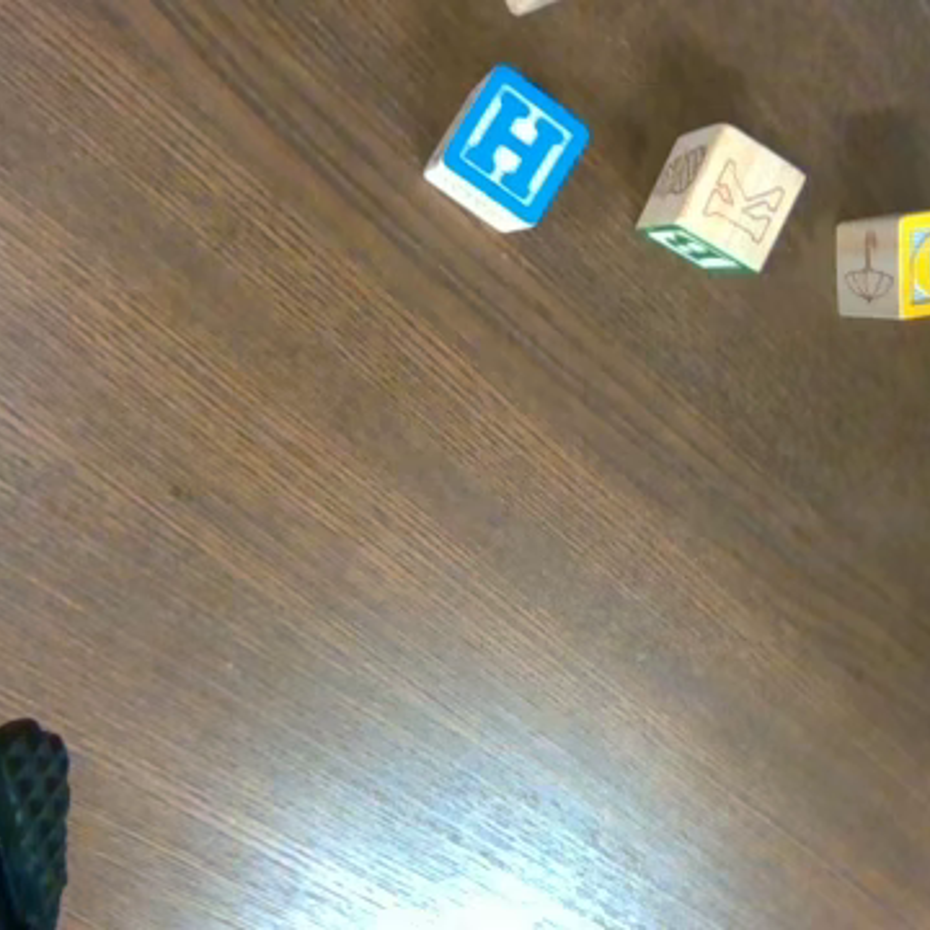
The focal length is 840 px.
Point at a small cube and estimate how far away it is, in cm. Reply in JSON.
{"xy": [512, 145], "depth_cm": 21.6}
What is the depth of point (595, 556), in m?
0.279
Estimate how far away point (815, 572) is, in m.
0.300
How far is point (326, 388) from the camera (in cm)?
24.8
